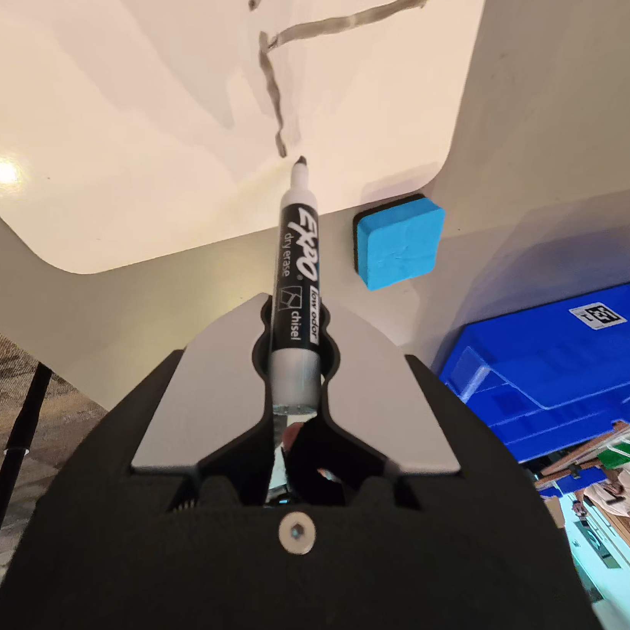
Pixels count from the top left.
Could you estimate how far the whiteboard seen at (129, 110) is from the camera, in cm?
12 cm
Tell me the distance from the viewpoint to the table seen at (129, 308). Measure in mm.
189 mm
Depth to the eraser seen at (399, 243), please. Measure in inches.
8 in
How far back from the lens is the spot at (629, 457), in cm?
210 cm
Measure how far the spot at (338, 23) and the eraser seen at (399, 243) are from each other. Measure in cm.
11 cm
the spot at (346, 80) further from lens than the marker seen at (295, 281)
Yes
